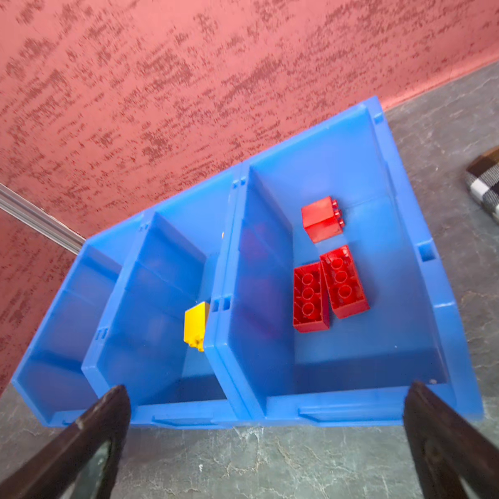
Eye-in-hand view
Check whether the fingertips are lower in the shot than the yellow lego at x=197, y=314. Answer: Yes.
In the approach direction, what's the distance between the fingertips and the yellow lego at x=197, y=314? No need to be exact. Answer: 21 centimetres.
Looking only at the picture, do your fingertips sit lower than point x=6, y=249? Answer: Yes.
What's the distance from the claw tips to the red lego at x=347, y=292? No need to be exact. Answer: 20 centimetres.
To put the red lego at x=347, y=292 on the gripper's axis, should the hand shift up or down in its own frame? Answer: Down.
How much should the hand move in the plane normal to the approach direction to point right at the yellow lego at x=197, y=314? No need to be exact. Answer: Left by 8 centimetres, then down by 14 centimetres.
